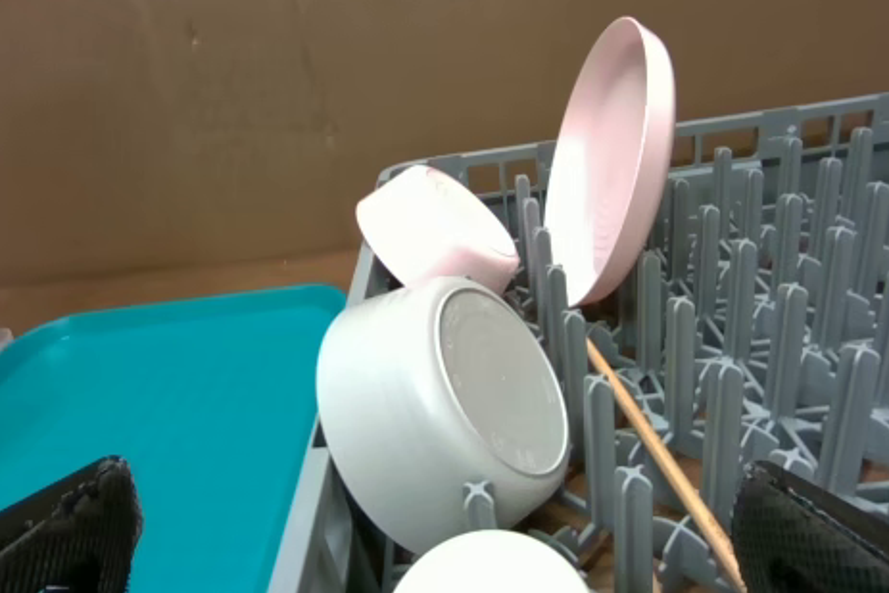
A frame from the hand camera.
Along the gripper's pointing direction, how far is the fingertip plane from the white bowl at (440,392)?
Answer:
10.7 cm along the approach axis.
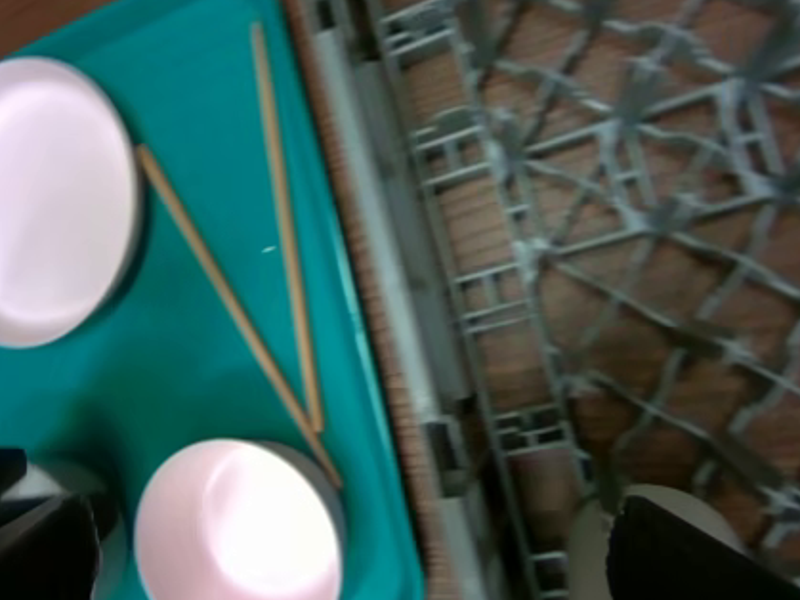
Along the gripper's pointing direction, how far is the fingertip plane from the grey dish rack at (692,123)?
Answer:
21.7 cm along the approach axis.
